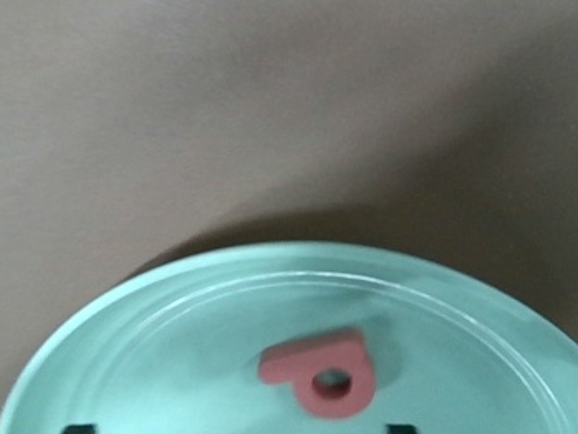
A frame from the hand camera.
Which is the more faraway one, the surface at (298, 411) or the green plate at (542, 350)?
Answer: the surface at (298, 411)
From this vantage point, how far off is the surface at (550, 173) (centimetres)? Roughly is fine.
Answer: It's about 17 cm away.
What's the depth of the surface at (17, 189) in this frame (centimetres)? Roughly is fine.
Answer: It's about 19 cm away.
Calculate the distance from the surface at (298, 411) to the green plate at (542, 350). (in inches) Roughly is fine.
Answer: Somewhere around 3 in.
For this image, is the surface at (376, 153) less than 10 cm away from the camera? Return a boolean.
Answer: false
